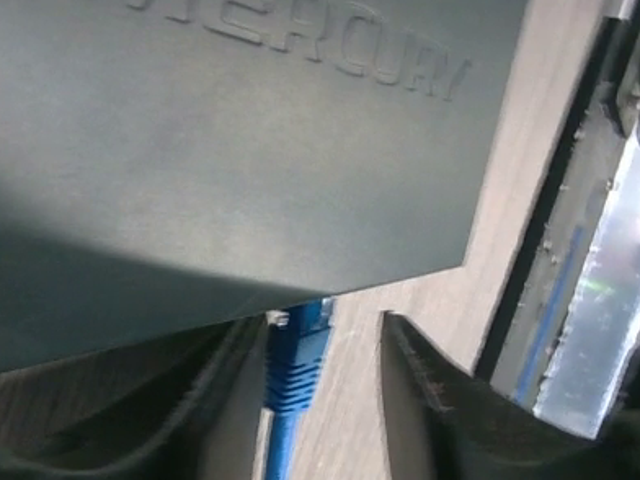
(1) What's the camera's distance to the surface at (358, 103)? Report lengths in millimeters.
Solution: 119 mm
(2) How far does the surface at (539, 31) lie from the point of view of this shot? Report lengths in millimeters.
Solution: 257 mm
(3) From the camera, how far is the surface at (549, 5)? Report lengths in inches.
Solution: 10.1 in
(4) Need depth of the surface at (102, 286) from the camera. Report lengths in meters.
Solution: 0.084 m
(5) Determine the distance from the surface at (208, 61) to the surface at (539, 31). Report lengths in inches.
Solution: 8.2 in
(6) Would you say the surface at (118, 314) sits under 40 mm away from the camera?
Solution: no
